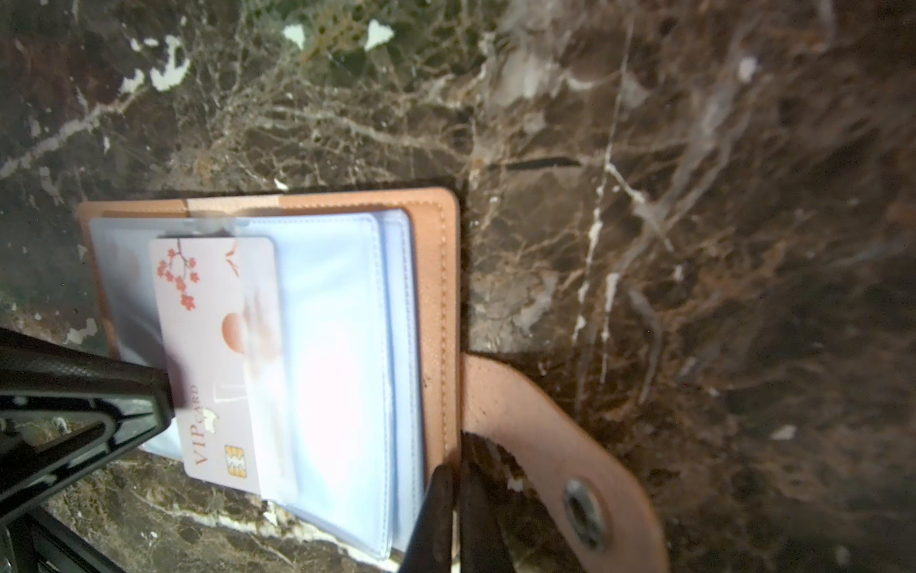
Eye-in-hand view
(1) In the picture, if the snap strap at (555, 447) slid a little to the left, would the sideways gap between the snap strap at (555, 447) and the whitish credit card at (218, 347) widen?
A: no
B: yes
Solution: A
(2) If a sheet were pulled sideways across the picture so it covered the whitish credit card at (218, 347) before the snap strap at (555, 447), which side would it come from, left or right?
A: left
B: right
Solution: A
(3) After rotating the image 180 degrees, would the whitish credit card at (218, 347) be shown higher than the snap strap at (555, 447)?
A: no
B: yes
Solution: A
